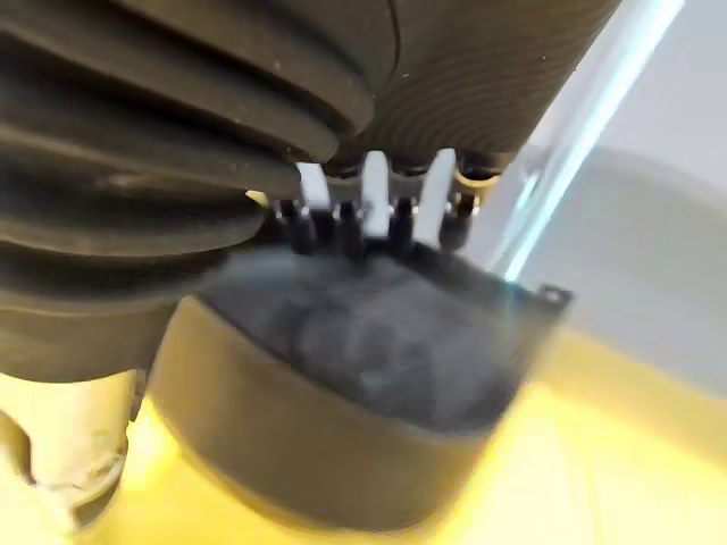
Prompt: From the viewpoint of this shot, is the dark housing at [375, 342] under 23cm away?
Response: yep

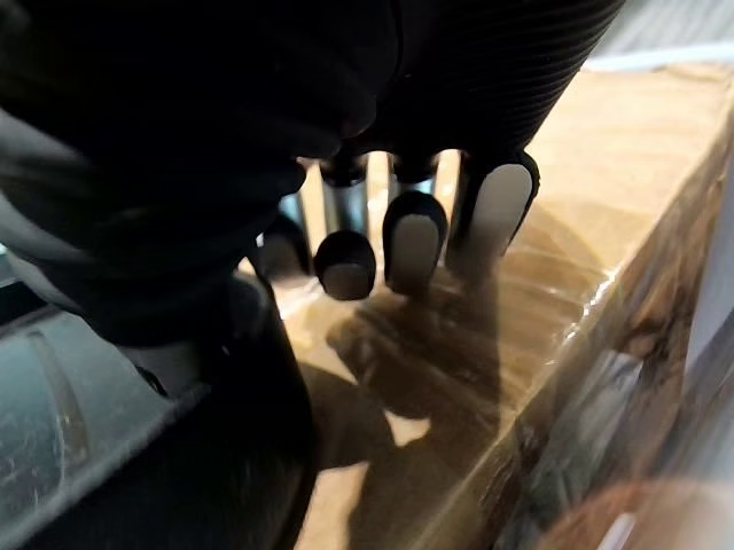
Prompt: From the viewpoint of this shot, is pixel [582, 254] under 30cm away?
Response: yep

